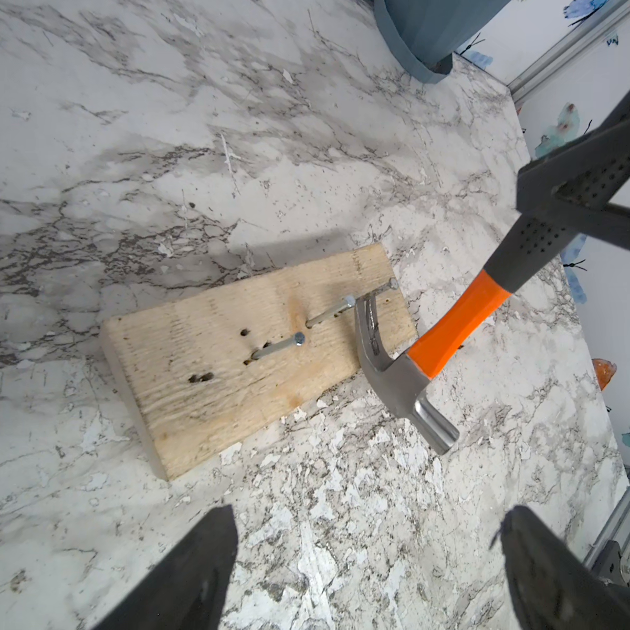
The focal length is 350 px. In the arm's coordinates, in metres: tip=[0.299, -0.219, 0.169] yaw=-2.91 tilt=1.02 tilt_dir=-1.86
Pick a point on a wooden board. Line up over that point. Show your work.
Wooden board: pixel (167, 344)
Spot straight below the gripper: (197, 490)
Offset right in the image ≈ -0.038 m
Offset up in the image ≈ 0.067 m
Image right, in the arm's axes = (cos(yaw), sin(yaw)) = (cos(-2.91), sin(-2.91)) = (-0.973, -0.230)
Image up, in the arm's axes = (-sin(yaw), cos(yaw)) = (0.230, -0.973)
Move = offset right × image right + offset up × image up = -0.038 × (-0.973, -0.230) + 0.067 × (0.230, -0.973) = (0.052, -0.056) m
Target = tip + move = (0.299, -0.219) + (0.052, -0.056) = (0.351, -0.275) m
Distance to move = √(0.052² + (-0.056)²) = 0.076 m
Lined up to begin with (within 0.02 m)? 0.076 ≥ 0.02, so no
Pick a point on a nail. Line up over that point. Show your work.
Nail: pixel (345, 303)
Spot straight below the gripper: (197, 490)
Offset right in the image ≈ 0.068 m
Offset up in the image ≈ 0.113 m
Image right, in the arm's axes = (cos(yaw), sin(yaw)) = (cos(-2.91), sin(-2.91)) = (-0.973, -0.230)
Image up, in the arm's axes = (-sin(yaw), cos(yaw)) = (0.230, -0.973)
Move = offset right × image right + offset up × image up = 0.068 × (-0.973, -0.230) + 0.113 × (0.230, -0.973) = (-0.040, -0.126) m
Target = tip + move = (0.299, -0.219) + (-0.040, -0.126) = (0.259, -0.345) m
Distance to move = √((-0.040)² + (-0.126)²) = 0.132 m
Lined up to begin with (within 0.02 m)? 0.132 ≥ 0.02, so no
